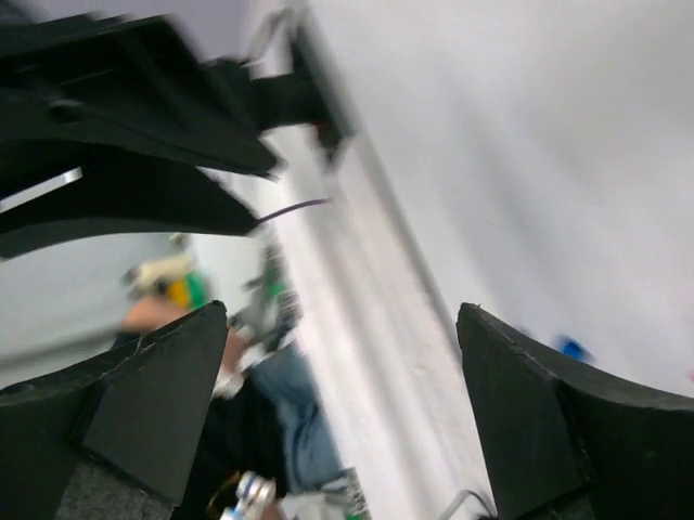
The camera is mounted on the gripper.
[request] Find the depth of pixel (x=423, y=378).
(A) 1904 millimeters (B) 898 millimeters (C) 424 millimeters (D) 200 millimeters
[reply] C
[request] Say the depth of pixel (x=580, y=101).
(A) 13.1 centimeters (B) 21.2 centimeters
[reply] B
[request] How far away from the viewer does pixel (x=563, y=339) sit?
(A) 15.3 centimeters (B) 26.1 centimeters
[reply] B
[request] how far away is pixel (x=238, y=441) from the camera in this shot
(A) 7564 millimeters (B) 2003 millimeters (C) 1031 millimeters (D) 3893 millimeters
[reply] C
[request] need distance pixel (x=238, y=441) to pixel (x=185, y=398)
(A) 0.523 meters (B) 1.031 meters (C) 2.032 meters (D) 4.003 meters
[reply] B
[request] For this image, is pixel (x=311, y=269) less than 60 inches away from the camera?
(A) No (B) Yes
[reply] B
